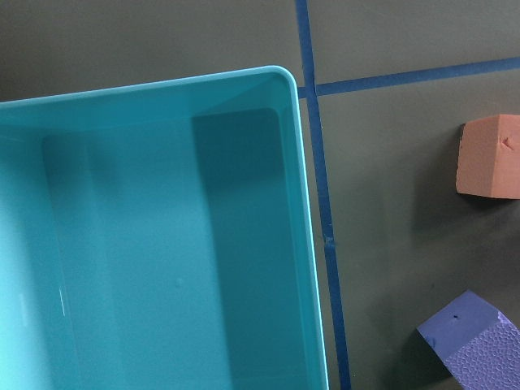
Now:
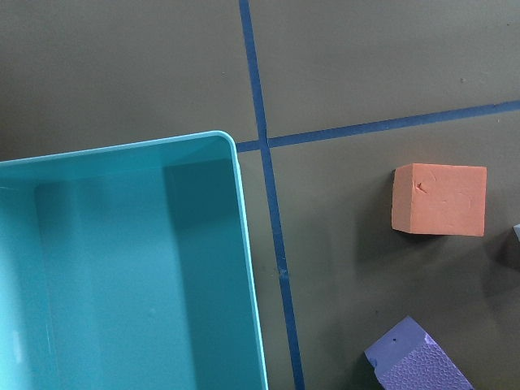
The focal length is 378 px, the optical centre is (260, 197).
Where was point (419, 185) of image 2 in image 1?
[506, 141]
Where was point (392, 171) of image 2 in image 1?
[461, 125]
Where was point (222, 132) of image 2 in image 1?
[280, 68]
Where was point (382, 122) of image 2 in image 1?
[451, 67]
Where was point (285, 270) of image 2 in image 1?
[331, 238]
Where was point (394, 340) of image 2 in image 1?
[455, 316]
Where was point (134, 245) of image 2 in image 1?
[158, 207]
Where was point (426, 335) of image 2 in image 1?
[499, 313]
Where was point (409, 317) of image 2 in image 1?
[470, 291]
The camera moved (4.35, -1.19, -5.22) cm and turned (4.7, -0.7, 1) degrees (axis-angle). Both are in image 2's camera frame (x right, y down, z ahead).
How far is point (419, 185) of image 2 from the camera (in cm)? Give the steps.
In image 1: (506, 141)
Lens distortion: small
Corrected for the turn = (506, 141) rotated by (-4.7, 0.7, -1) degrees = (510, 168)
Shift in x = 510 − 419 = 91 px
Pixels from centre = 510 − 260 = 250 px
Depth = (focal length × move right − pixels from centre × move ahead) ÷ shift = (378 × 4.35 − 250 × (-5.22)) ÷ 91 = (1644.3 − (-1305)) ÷ 91 = 2949.3 ÷ 91 = 32.4 cm
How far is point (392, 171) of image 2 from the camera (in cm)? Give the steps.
In image 1: (461, 125)
Lens distortion: small
Corrected for the turn = (461, 125) rotated by (-4.7, 0.7, -1) degrees = (463, 153)
Shift in x = 463 − 392 = 71 px
Pixels from centre = 463 − 260 = 203 px
Depth = (focal length × move right − pixels from centre × move ahead) ÷ shift = (378 × 4.35 − 203 × (-5.22)) ÷ 71 = (1644.3 − (-1059.66)) ÷ 71 = 2703.96 ÷ 71 = 38.1 cm
